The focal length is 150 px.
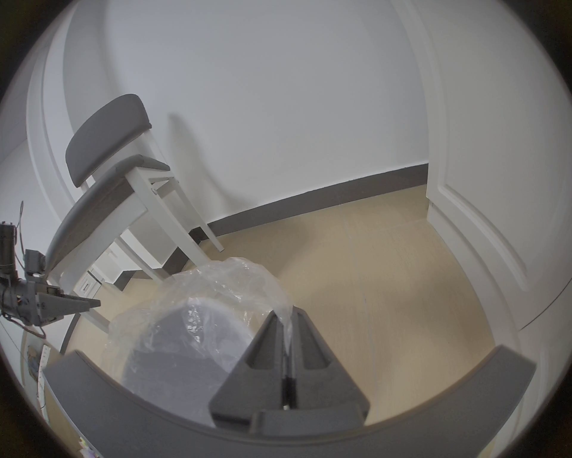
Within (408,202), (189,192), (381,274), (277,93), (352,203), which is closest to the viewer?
(381,274)

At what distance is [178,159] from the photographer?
0.56 m

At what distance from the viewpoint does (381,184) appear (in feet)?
1.76

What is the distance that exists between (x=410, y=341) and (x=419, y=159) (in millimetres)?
614

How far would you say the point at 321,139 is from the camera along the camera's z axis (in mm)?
480

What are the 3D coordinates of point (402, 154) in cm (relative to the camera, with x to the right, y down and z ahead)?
(43.8, -28.1, 45.4)

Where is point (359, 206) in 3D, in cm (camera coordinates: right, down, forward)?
(29.0, -9.0, 56.4)

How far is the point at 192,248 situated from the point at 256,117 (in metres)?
0.46

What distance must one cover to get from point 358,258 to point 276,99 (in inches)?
21.71

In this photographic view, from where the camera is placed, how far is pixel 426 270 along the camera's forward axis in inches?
11.16

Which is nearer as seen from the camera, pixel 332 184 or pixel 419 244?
pixel 419 244

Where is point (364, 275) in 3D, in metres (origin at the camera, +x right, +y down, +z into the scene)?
(0.197, 0.114, 0.353)

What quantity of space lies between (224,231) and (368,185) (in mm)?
711

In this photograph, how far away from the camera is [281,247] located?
55.4 centimetres

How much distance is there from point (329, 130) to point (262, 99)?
0.25m

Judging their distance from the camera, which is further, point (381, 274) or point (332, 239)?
point (332, 239)

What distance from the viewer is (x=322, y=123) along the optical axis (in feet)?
1.47

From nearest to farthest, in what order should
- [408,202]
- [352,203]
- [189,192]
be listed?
[408,202] → [352,203] → [189,192]

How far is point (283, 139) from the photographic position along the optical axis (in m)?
0.49

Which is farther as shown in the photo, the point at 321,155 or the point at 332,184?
the point at 332,184

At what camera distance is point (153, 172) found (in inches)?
10.49

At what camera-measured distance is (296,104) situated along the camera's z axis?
0.42 metres

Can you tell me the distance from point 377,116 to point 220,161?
0.60 metres
